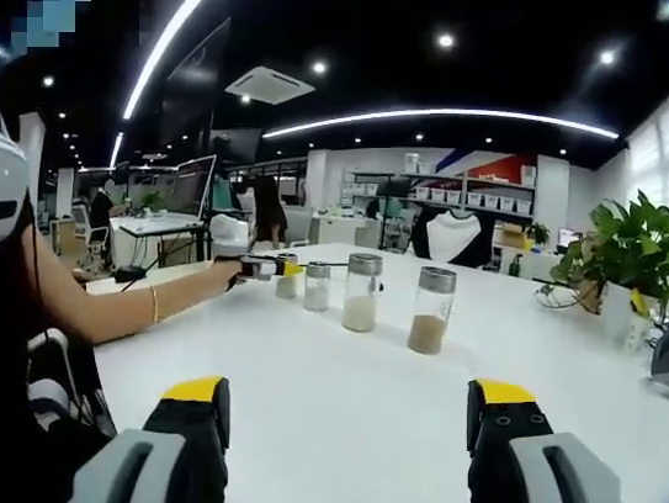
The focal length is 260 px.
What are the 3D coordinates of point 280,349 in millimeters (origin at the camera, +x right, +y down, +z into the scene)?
(-78, 137, 342)

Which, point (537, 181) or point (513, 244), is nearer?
point (513, 244)

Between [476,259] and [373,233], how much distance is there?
11.165 feet

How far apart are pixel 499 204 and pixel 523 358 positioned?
4680 mm

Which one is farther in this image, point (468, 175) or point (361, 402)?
point (468, 175)

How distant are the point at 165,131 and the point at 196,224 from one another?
0.557m

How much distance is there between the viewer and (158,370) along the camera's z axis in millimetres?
243

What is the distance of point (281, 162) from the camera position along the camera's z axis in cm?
582.6

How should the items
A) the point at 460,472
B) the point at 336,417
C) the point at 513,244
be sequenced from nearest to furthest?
the point at 460,472, the point at 336,417, the point at 513,244

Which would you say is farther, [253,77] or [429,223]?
[253,77]

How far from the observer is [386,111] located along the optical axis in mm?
3799

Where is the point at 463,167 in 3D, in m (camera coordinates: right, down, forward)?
(2.596, -1.756, 4.623)

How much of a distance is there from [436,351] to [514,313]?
1.050 feet

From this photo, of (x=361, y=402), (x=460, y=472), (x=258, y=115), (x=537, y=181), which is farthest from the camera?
(x=258, y=115)

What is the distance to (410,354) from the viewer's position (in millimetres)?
346

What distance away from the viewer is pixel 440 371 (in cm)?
29.8

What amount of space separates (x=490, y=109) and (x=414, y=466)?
13.456 feet

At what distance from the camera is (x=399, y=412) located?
8.89 inches

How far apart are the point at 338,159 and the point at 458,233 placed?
499.2 centimetres

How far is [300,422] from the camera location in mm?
208

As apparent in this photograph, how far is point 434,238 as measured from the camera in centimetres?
124.5

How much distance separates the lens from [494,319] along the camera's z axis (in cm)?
47.1

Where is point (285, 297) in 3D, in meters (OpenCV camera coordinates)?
(-0.105, 0.097, 0.538)
